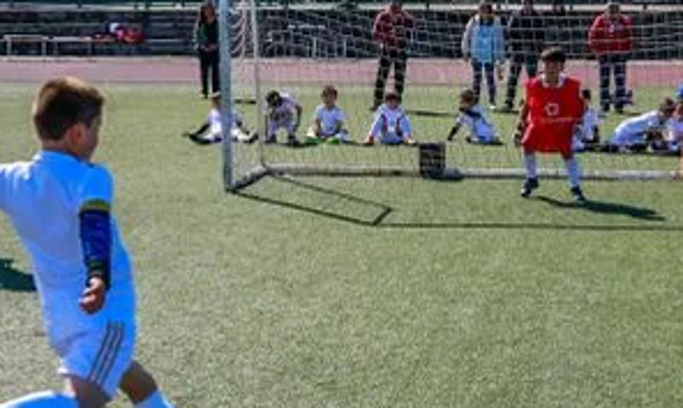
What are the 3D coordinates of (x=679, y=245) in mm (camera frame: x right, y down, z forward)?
(2735, 335, 11375)

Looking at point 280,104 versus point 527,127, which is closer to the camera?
point 527,127

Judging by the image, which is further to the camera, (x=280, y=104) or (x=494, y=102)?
(x=494, y=102)

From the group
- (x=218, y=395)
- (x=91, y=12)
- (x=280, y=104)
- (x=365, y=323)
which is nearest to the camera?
(x=218, y=395)

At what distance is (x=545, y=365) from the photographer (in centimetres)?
765

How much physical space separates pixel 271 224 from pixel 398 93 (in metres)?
7.97

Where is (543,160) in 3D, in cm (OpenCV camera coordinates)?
(253, -55, 1771)

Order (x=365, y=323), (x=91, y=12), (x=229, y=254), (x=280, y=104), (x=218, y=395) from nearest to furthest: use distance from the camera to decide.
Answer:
(x=218, y=395)
(x=365, y=323)
(x=229, y=254)
(x=280, y=104)
(x=91, y=12)

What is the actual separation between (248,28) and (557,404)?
12597mm

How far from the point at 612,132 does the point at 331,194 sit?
665 centimetres

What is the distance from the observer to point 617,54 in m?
20.4

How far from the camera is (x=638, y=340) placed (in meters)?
8.18

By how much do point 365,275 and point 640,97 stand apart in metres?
13.8

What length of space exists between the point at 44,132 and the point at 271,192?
9601 mm

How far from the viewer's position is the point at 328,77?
21.8 m

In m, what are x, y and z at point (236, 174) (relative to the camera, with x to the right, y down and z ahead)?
(-1.13, -0.32, 15.38)

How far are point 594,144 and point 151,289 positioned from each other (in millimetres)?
9845

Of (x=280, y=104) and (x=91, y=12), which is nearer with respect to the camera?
(x=280, y=104)

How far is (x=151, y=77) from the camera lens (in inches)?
1205

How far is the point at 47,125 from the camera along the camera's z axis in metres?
4.97

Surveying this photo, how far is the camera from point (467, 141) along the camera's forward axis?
64.9 ft

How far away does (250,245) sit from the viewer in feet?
37.6

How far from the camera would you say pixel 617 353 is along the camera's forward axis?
788 centimetres
